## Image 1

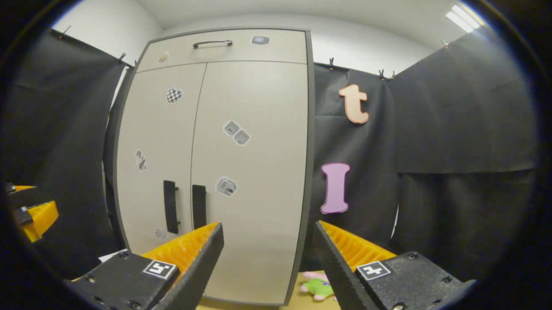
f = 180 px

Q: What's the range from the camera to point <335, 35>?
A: That's 43.5 inches.
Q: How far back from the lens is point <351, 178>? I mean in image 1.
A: Estimated at 36.6 inches.
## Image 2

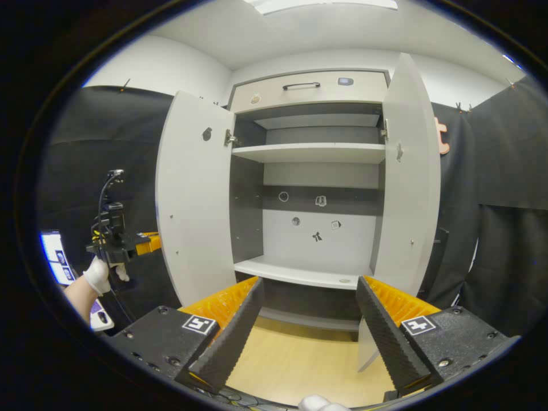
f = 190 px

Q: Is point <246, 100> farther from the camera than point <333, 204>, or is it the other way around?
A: Point <333, 204> is further away.
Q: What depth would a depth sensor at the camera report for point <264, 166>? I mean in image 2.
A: Depth: 33.7 inches.
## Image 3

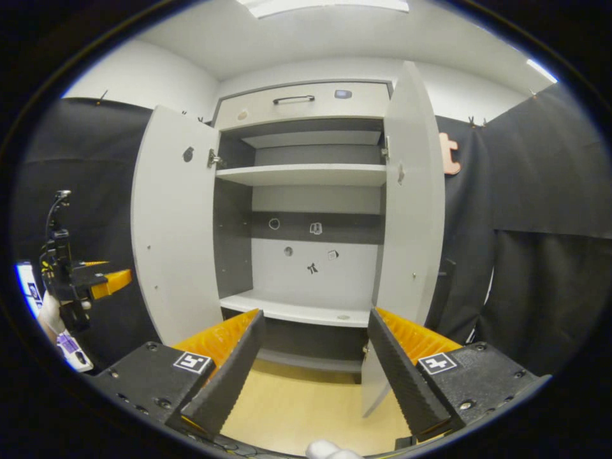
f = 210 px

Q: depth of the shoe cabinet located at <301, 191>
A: Somewhere near 31.5 inches.
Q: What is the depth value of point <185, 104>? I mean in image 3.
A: Estimated at 45.5 inches.
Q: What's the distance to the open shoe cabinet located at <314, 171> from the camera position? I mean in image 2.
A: Looks like 30.6 inches.
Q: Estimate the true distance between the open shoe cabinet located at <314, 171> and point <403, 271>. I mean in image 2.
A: My estimate is 24.8 inches.
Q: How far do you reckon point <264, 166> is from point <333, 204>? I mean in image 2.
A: I get 14.9 inches.
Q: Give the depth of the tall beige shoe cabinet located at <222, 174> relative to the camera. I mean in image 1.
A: It's about 14.6 inches away.
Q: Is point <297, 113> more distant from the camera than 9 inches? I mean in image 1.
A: yes
